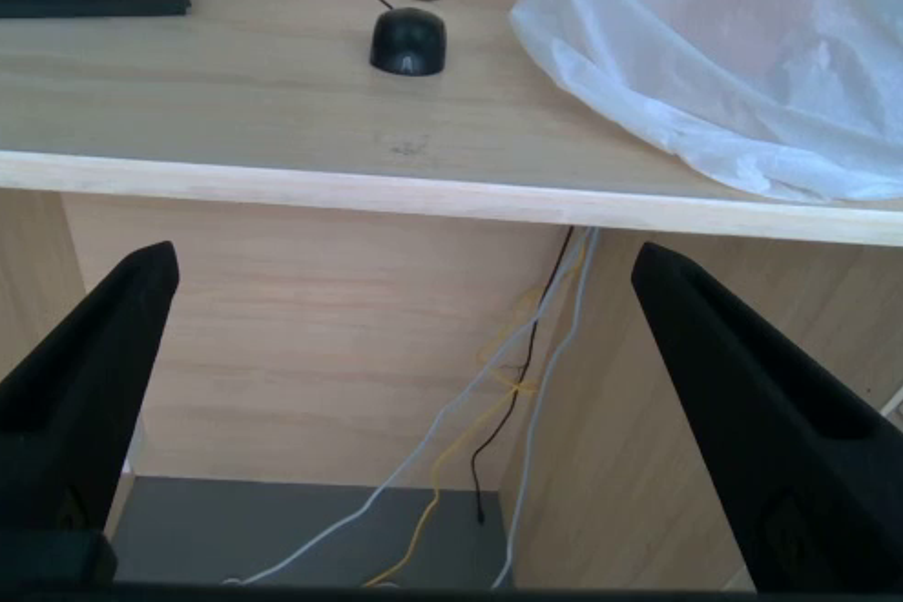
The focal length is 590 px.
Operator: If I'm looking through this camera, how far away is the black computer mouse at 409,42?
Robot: The distance between the lens and the black computer mouse at 409,42 is 36.7 centimeters.
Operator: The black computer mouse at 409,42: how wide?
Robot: The black computer mouse at 409,42 is approximately 4.6 centimeters in width.
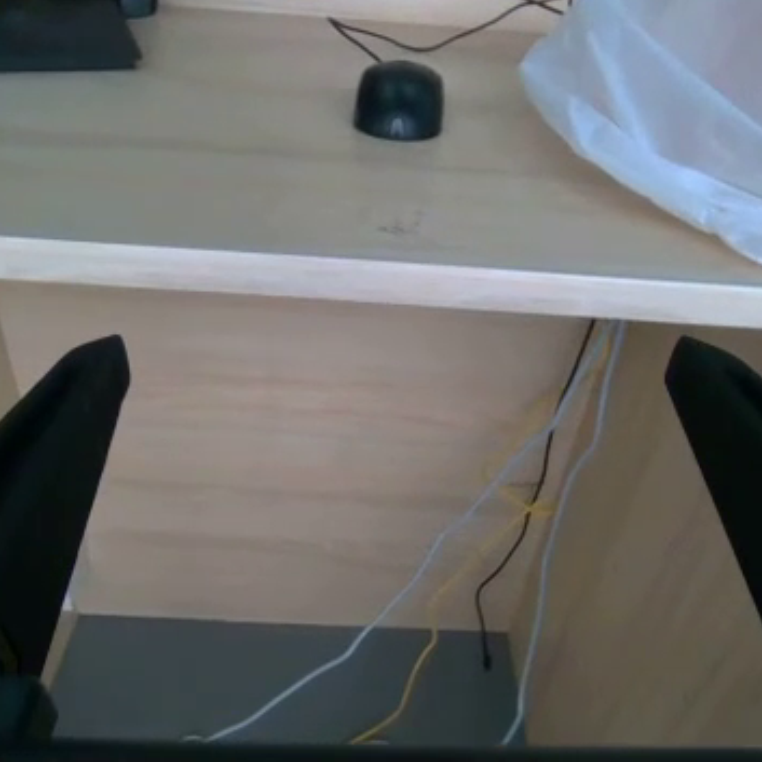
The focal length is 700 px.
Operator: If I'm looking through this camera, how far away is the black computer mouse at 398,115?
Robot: The distance between the lens and the black computer mouse at 398,115 is 36.7 centimeters.
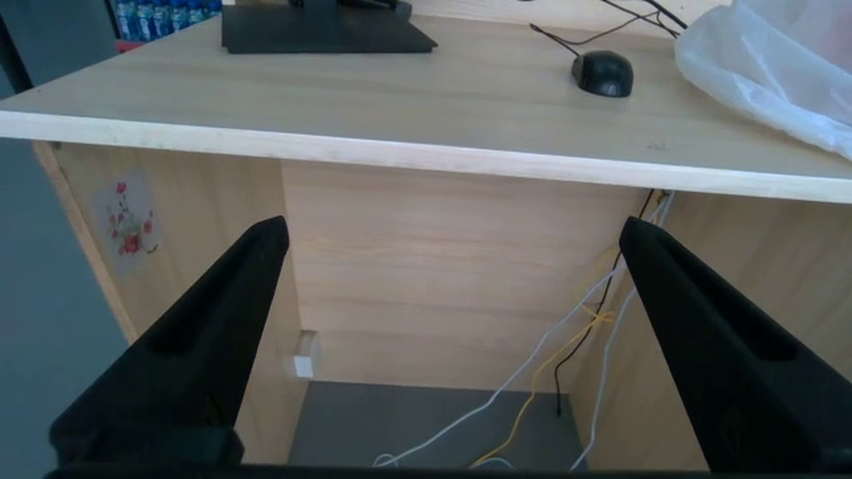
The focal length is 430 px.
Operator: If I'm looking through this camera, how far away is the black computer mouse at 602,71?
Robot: The distance between the lens and the black computer mouse at 602,71 is 39.3 centimeters.
